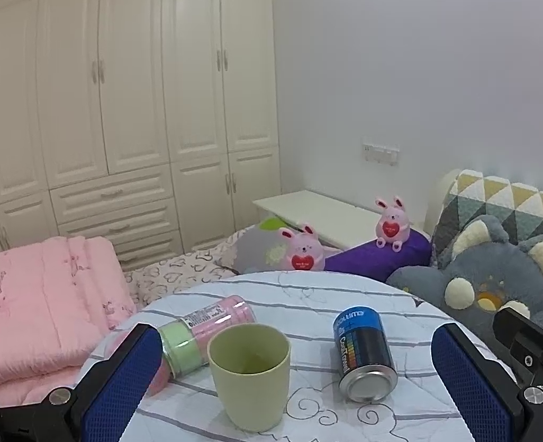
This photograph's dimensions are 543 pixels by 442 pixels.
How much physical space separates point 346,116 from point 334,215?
54.1 cm

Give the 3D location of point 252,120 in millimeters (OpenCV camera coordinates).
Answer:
(-134, -684, 2159)

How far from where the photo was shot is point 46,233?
64.22 inches

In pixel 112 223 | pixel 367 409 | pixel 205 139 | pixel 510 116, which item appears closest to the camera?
pixel 367 409

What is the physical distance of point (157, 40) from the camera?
169.1cm

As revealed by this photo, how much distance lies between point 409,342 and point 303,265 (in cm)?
44.5

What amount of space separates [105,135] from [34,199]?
58.1 cm

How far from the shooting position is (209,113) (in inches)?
78.67

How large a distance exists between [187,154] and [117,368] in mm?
2031

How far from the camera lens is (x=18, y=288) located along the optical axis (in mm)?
876

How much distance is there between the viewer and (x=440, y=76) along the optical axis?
111.1 cm

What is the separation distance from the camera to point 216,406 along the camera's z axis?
32.4 centimetres

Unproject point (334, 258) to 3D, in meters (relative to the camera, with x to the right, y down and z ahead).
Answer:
(0.181, 0.109, 0.930)

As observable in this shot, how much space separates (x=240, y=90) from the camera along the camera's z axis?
2052 mm

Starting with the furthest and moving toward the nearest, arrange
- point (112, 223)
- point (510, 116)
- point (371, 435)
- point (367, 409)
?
1. point (112, 223)
2. point (510, 116)
3. point (367, 409)
4. point (371, 435)

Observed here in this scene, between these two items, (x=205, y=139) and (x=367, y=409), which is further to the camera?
(x=205, y=139)

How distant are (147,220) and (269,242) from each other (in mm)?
952

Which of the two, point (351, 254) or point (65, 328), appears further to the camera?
point (351, 254)

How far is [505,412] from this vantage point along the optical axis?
0.179 ft

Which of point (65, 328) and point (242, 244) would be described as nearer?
point (65, 328)

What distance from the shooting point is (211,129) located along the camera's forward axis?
2037mm

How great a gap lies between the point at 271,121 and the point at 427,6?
136.6cm

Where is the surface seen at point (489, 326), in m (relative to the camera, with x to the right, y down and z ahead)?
(0.561, 0.272, 0.677)
